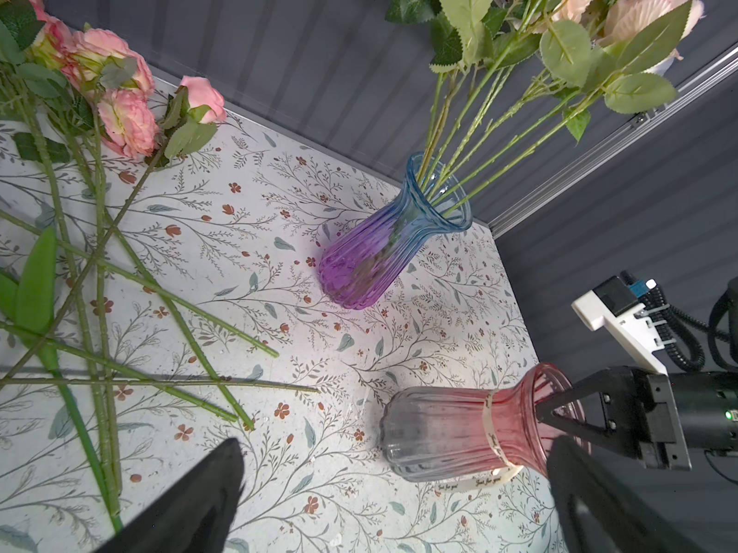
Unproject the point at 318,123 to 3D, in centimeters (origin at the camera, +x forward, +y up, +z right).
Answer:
(61.0, 27.5, -9.3)

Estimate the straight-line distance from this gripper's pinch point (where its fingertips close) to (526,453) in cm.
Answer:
22.3

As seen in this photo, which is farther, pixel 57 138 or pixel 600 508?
pixel 57 138

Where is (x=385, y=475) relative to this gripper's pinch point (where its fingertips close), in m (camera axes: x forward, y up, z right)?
(0.300, -0.186, 0.015)

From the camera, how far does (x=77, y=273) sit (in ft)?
1.03

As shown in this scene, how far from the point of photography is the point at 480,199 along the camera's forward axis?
86.6 centimetres

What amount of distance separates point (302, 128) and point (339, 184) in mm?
128

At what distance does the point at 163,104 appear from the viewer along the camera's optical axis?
0.46 meters

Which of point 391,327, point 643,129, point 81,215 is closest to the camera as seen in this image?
point 81,215

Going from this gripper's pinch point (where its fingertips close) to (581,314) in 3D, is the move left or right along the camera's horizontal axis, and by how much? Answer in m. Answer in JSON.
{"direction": "right", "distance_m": 0.197}

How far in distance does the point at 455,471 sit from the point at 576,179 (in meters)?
0.80

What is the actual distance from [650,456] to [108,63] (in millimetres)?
639

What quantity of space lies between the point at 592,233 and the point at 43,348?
962 mm

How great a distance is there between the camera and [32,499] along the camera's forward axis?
0.24 meters

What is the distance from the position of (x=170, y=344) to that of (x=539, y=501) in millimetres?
625

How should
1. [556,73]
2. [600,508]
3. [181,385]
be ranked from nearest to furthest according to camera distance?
[600,508], [556,73], [181,385]

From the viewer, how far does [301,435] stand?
360mm

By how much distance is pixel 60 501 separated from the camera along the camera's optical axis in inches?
9.80

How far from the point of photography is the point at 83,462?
26.4 centimetres

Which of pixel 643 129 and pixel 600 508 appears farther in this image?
pixel 643 129

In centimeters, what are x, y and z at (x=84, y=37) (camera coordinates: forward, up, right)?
(36.5, 24.1, -30.4)

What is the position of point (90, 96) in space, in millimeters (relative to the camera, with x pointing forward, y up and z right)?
(364, 182, -298)

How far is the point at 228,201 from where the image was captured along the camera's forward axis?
0.45m

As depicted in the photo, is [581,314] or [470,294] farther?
[470,294]

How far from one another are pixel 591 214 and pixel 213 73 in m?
0.86

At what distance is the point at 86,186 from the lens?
1.172ft

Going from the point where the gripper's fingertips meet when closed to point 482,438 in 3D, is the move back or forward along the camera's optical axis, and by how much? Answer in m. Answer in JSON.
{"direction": "forward", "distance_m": 0.195}
